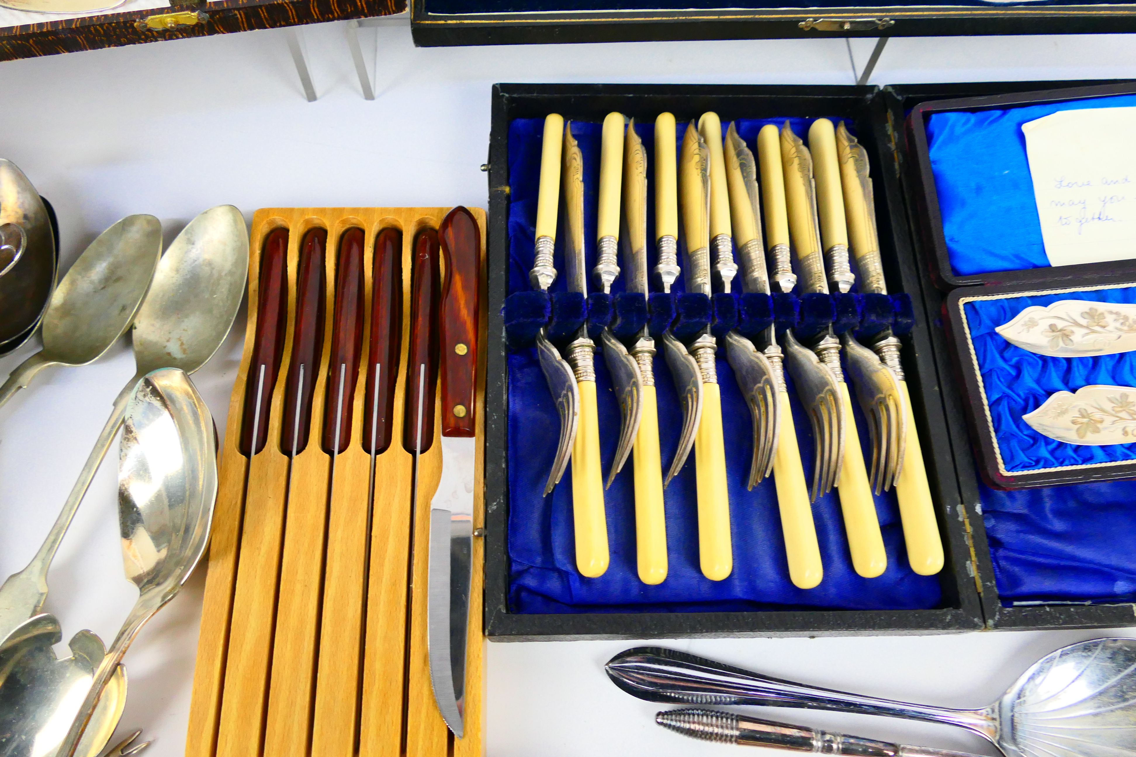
1. How far into the scene is the carving knife seen at x=453, y=470, counting from the camera (metres)? Leave out the unit.
0.338
2. How far is the silver spoon handle seen at x=759, y=688 from where the picture was taken (metres)? Leave out the unit.
0.331
3. Checking: how far is the fish knife with bone handle seen at x=769, y=379 from the carving knife seen at x=453, y=470 (metres)? Leave out the unit.
0.139
4. please estimate depth for the tortoiseshell knife handle seen at x=460, y=320
(Unit: metres) Leave out the unit.
0.352
5. Say the depth of the surface at x=46, y=409. (Unit: metres) Leave out the unit.
0.372
6. What is the distance between the camera and the fish knife with bone handle seen at x=769, y=379 (metres)? Leave out the unit.
0.338
